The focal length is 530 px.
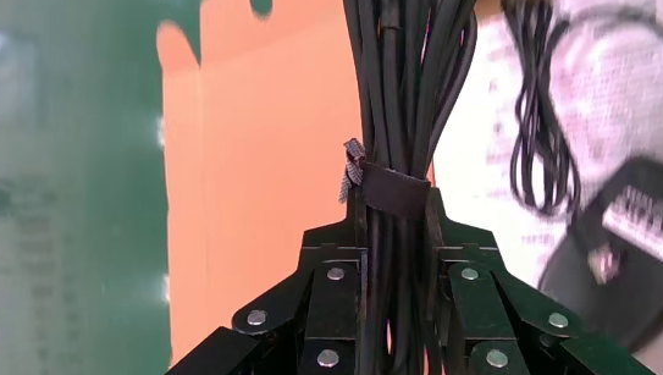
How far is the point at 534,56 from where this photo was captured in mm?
277

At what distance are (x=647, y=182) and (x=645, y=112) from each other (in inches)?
1.37

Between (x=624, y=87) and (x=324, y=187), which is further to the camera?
(x=324, y=187)

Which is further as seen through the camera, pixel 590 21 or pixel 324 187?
pixel 324 187

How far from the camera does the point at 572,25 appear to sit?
0.867 feet

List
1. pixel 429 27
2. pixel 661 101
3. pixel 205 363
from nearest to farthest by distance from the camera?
pixel 205 363 → pixel 429 27 → pixel 661 101

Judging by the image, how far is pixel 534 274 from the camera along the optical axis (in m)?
0.29

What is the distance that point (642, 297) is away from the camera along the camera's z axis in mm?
235

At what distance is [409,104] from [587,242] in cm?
16.6

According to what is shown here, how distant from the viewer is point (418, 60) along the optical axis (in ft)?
0.46

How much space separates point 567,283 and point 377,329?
159mm

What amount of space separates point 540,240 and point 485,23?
127mm

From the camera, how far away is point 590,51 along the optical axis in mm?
259

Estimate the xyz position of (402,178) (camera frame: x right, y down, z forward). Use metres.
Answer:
(0.019, -0.002, 0.141)

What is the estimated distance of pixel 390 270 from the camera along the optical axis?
0.15m

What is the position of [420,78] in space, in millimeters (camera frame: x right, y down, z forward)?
(24, -29, 141)

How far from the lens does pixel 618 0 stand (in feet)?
0.82

